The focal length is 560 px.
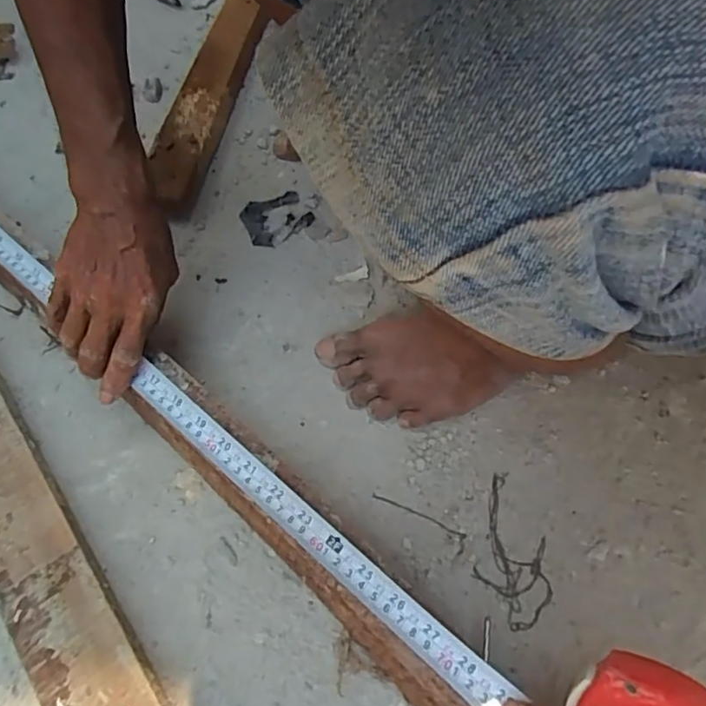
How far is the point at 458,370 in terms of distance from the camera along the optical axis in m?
0.473

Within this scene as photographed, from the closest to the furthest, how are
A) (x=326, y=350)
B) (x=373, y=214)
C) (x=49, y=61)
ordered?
(x=373, y=214)
(x=49, y=61)
(x=326, y=350)

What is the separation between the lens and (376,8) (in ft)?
0.421

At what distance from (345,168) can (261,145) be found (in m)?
0.530

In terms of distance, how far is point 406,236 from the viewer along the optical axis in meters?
0.156

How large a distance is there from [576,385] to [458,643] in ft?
0.821

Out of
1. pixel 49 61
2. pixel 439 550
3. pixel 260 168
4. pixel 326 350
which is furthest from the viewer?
pixel 260 168

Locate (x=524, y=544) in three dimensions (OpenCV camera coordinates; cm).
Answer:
(12.8, 14.3, 45.5)

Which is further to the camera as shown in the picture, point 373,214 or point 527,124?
point 373,214

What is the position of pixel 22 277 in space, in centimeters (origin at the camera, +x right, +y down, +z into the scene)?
(-28.6, -6.6, 45.5)

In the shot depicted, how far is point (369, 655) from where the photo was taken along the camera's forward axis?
15.82 inches

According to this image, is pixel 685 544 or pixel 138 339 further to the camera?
pixel 685 544

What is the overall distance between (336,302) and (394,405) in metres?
0.123

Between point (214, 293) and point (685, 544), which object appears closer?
point (685, 544)

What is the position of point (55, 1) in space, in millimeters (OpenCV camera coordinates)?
(-183, -216, 309)

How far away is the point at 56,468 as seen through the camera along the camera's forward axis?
452mm

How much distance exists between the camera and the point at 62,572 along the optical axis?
385mm

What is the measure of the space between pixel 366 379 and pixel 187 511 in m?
0.180

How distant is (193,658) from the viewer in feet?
1.324

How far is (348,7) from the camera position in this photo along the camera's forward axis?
0.433 ft

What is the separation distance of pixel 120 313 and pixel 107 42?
18.1 centimetres

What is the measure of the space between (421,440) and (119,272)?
0.907ft

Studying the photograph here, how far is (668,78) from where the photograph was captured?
0.376ft
